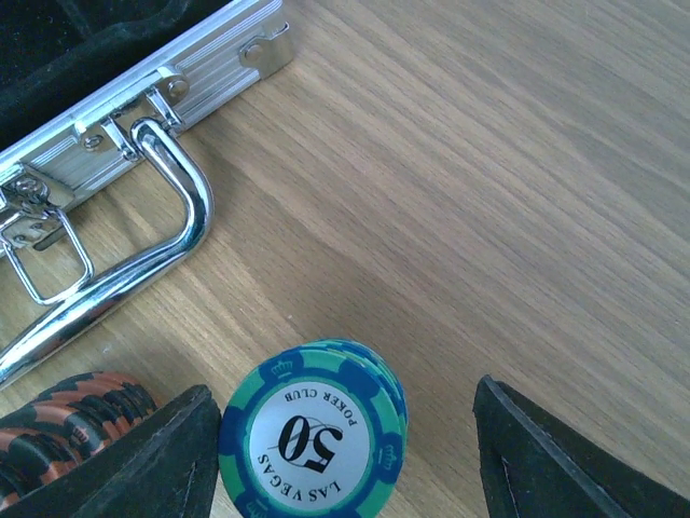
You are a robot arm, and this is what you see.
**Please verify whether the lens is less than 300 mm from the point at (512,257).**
Yep

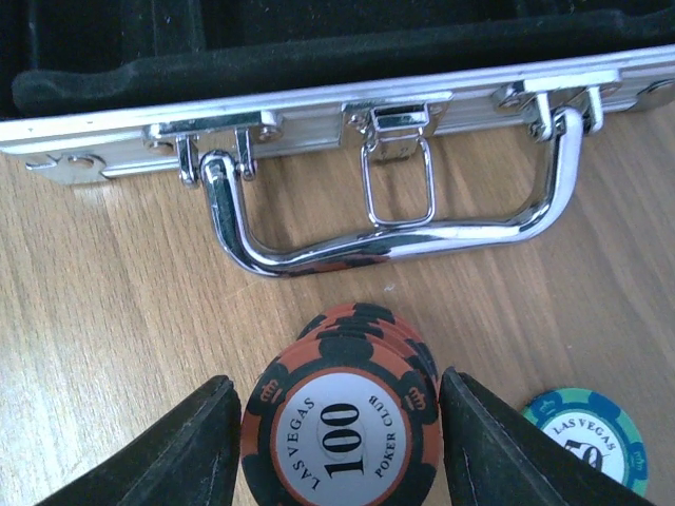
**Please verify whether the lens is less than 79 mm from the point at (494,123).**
Nope

